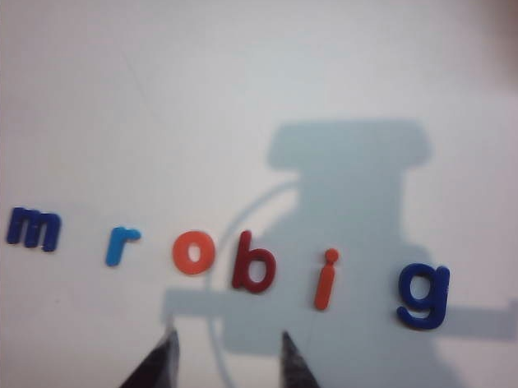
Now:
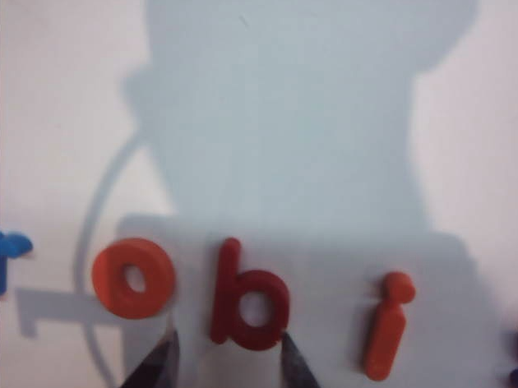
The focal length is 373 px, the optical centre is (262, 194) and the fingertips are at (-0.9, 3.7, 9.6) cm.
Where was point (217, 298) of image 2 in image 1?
[237, 263]
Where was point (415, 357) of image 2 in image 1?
[342, 298]
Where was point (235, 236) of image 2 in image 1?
[249, 229]
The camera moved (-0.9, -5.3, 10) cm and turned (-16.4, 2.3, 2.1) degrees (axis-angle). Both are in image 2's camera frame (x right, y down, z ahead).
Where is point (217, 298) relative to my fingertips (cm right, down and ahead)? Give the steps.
Same point in image 1: (237, 263)
Lens distortion: small
With the camera's turn undone = (237, 263) rotated by (16.4, -2.3, -2.1) degrees = (223, 157)
Disparity in y = 157 - 298 = -141 px
Pixels from centre = 157 - 194 = -37 px
Depth = (focal length * move down - pixels from centre * move ahead) / disparity = (373 * (-5.3) - (-37) * 10) / (-141) = (-1976.9 - (-370)) / (-141) = -1606.9 / (-141) = 11.4 cm
Right of the camera = (x - centre x) * depth / focal length = (217 - 262) * 11.4 / 373 = -1.4 cm
Down from the camera = (y - centre y) * depth / focal length = (298 - 194) * 11.4 / 373 = 3.2 cm
Offset = (right, down, depth) - fingertips = (-1.4, 3.2, 11.4) - (-0.9, 3.7, 9.6) = (-0.5, -0.5, 1.8) cm
Between the fingers? no
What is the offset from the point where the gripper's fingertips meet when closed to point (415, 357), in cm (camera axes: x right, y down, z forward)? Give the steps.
Same point in image 1: (342, 298)
Lens distortion: small
With the camera's turn undone = (342, 298) rotated by (16.4, -2.3, -2.1) degrees = (325, 186)
Disparity in y = 186 - 357 = -171 px
Pixels from centre = 186 - 194 = -8 px
Depth = (focal length * move down - pixels from centre * move ahead) / disparity = (373 * (-5.3) - (-8) * 10) / (-171) = (-1976.9 - (-80)) / (-171) = -1896.9 / (-171) = 11.1 cm
Right of the camera = (x - centre x) * depth / focal length = (415 - 262) * 11.1 / 373 = 4.6 cm
Down from the camera = (y - centre y) * depth / focal length = (357 - 194) * 11.1 / 373 = 4.9 cm
Offset = (right, down, depth) - fingertips = (4.6, 4.9, 11.1) - (-0.9, 3.7, 9.6) = (5.5, 1.2, 1.5) cm
Between the fingers? no
